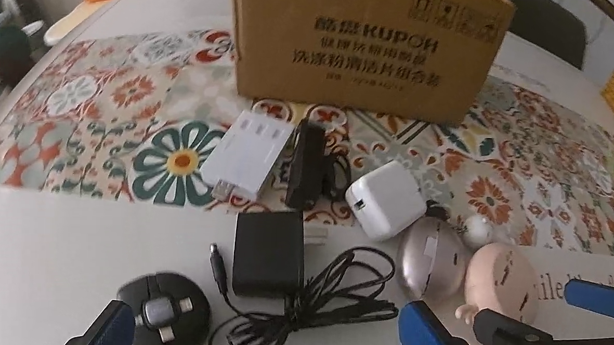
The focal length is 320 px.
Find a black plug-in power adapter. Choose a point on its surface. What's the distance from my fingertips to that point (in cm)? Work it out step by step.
Where the fingertips would meet: at (266, 295), depth ≈ 13.1 cm
Black plug-in power adapter: at (269, 256), depth ≈ 18.2 cm
Forward = object depth − fingertip depth = 18.2 − 13.1 = 5.1 cm
Right of the fingertips ≈ 0.1 cm
Down from the fingertips ≈ -0.9 cm
Distance = √(forward² + right² + down²) = √(5.1² + 0.1² + (-0.9)²) = 5.2 cm
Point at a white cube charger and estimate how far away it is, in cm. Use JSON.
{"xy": [387, 200], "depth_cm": 19.6}
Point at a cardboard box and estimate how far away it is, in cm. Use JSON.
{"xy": [341, 20], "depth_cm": 20.9}
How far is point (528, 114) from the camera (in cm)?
32.0
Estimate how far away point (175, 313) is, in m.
0.17
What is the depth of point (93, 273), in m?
0.20
